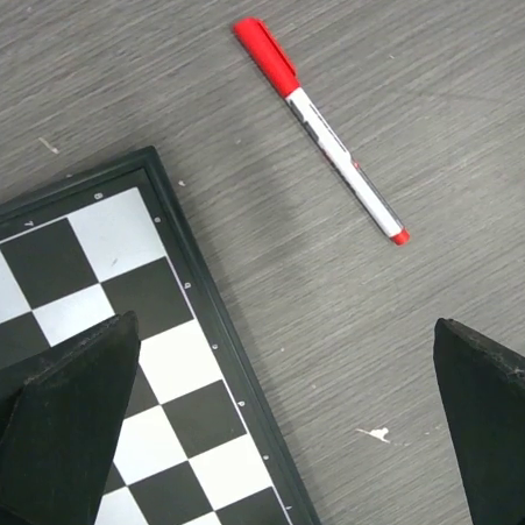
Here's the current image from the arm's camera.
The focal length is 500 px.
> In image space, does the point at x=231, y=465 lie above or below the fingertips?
below
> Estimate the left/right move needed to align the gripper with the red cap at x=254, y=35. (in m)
left by 0.016 meters
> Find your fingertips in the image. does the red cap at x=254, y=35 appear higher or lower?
higher
